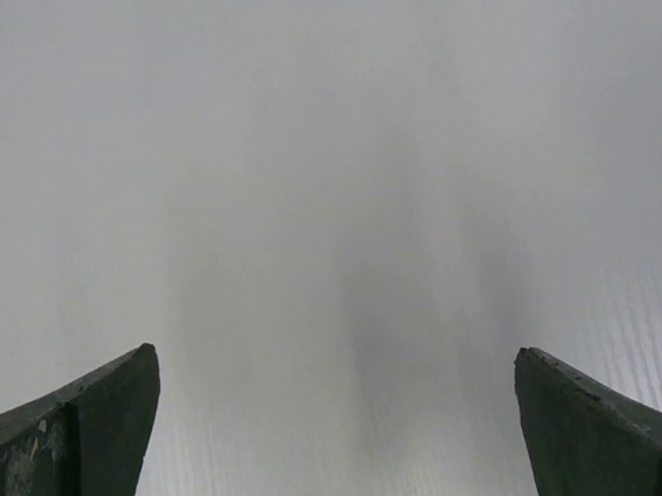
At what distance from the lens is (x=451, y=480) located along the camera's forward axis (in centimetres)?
23.0

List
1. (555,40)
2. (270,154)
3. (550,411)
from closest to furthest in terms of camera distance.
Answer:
(550,411)
(555,40)
(270,154)

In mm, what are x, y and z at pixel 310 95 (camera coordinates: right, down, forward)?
(-9, -72, 284)

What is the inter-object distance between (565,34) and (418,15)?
2.58 inches

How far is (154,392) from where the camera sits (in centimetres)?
14.5

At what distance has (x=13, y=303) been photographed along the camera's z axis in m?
0.317

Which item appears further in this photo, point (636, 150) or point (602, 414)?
point (636, 150)

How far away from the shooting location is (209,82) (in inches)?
11.96

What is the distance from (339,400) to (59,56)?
247 mm

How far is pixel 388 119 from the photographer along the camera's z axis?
269mm

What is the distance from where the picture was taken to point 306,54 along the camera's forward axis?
0.948 ft

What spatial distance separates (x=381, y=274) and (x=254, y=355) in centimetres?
6.9

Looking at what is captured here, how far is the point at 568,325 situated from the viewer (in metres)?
0.228

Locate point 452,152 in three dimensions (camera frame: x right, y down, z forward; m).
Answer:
(0.053, -0.041, 0.256)

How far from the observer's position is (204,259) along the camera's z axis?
285 millimetres

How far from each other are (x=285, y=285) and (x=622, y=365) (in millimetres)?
143

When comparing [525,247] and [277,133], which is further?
[277,133]

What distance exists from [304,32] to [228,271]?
121 mm

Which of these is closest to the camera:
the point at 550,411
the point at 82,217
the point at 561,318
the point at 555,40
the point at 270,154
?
the point at 550,411

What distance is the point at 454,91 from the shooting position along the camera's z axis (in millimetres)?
262

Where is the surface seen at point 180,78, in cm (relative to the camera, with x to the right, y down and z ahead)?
(-7.7, -8.6, 31.0)

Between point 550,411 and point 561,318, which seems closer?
point 550,411

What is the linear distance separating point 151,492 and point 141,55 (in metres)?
0.221
